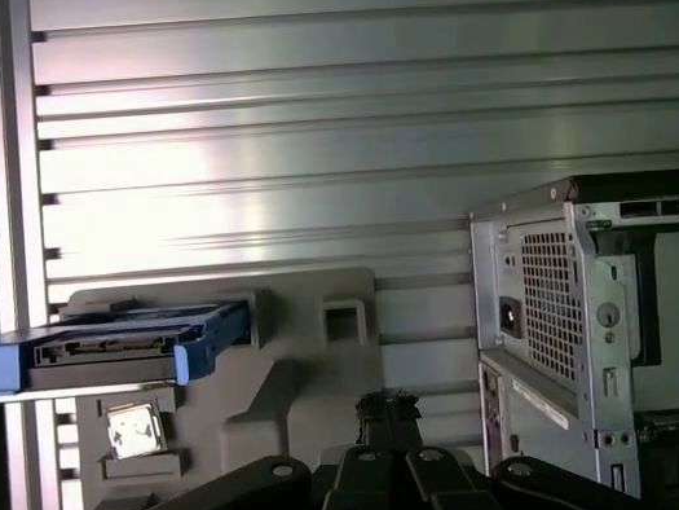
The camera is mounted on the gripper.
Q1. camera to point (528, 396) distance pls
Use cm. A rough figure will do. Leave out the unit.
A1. 27

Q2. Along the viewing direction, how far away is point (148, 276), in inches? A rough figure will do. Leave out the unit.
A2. 15

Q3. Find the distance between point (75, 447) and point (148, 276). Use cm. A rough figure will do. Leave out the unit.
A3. 13

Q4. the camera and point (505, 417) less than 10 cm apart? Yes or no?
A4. no

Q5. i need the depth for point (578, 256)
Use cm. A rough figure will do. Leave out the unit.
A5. 20

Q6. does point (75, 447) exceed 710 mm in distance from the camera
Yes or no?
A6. no

